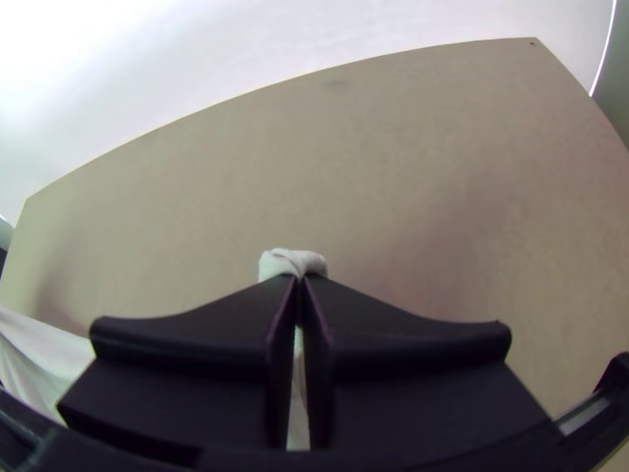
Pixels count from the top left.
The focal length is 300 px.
The point at (383,123) or the point at (128,205): which one is nearer the camera? the point at (383,123)
I'm trying to figure out if the point at (249,11) or the point at (461,124) is closer to the camera. Which? the point at (461,124)
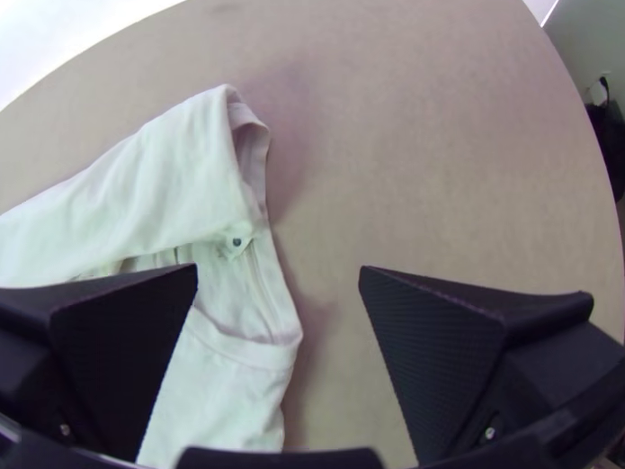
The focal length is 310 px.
The point at (247,311) or the point at (132,26): which one is nearer the camera? the point at (247,311)
I'm trying to figure out if the point at (425,382) or the point at (263,374) is closer to the camera. Which? the point at (425,382)
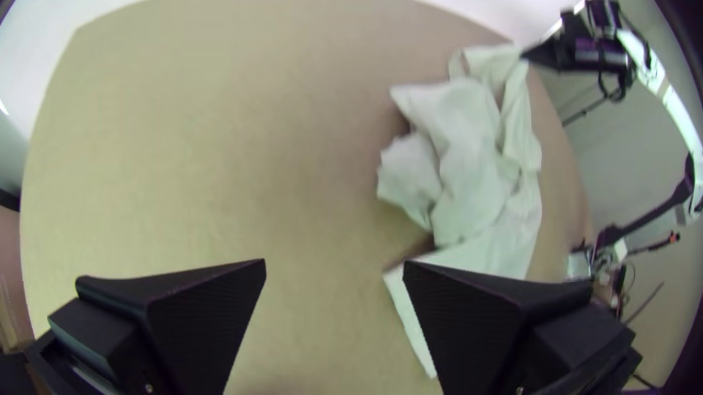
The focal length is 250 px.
The point at (546,174) or the point at (365,253): which one is nearer the camera? the point at (365,253)
I'm trying to figure out if the point at (214,317) or the point at (410,367) is closer to the camera. Which? the point at (214,317)
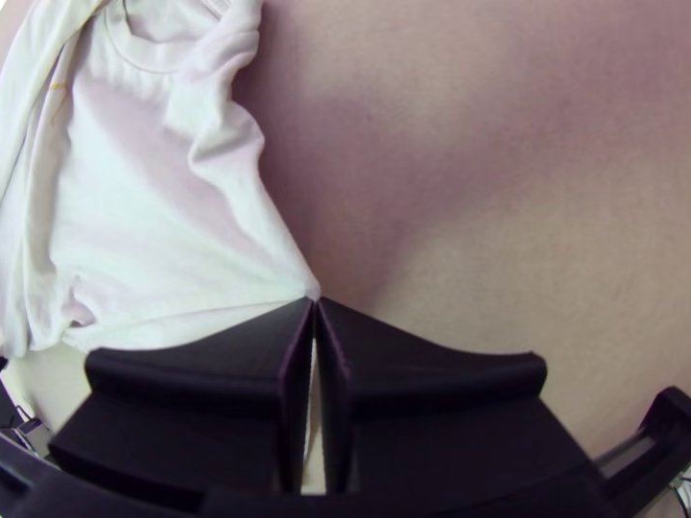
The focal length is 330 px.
The point at (184,441) or the point at (487,195): which one is nearer the camera? the point at (184,441)
I'm trying to figure out if the point at (286,29) or the point at (117,410) is closer to the camera. Which? the point at (117,410)
